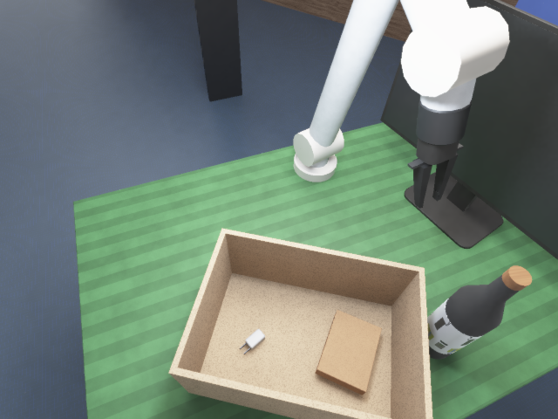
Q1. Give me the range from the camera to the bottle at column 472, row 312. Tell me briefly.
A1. From the lens, the bottle at column 472, row 312 is about 21.1 in away.

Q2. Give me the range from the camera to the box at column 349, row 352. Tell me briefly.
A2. From the lens, the box at column 349, row 352 is about 25.8 in away.

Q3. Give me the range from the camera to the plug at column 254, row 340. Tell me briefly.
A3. From the lens, the plug at column 254, row 340 is about 26.5 in away.

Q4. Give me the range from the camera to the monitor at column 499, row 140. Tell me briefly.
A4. From the lens, the monitor at column 499, row 140 is about 28.7 in away.

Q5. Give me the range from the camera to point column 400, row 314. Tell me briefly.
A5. From the lens, point column 400, row 314 is about 26.5 in away.

